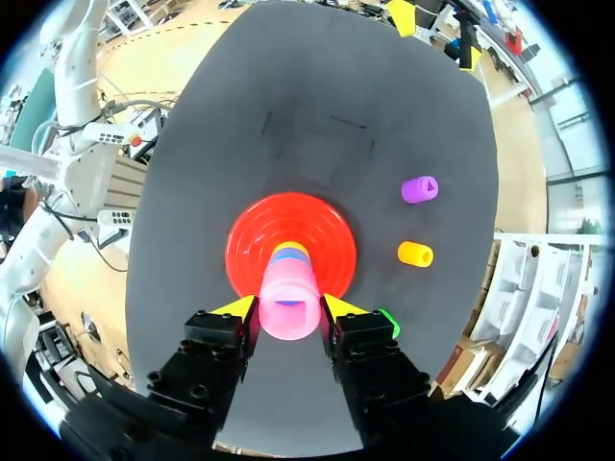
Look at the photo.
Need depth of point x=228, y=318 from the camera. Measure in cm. In camera coordinates, point x=228, y=318 has a depth of 8 cm.
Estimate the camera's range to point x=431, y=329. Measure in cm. Seen from the camera, point x=431, y=329 lies at a depth of 27 cm.
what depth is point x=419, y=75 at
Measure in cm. The camera's distance to point x=419, y=75 comes out to 26 cm.
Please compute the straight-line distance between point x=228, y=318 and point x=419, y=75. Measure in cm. The segment joining point x=228, y=318 and point x=419, y=75 has a length of 47 cm.
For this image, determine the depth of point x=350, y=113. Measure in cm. From where the picture was taken, point x=350, y=113 is about 27 cm away.
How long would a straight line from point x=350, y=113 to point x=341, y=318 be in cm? The estimated distance from point x=341, y=318 to point x=350, y=113 is 29 cm.
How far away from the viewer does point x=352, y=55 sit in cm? Measured from the camera, point x=352, y=55 is 27 cm away.
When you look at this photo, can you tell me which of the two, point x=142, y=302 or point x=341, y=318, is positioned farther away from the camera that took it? Measured from the camera, the farther of point x=142, y=302 and point x=341, y=318 is point x=142, y=302.
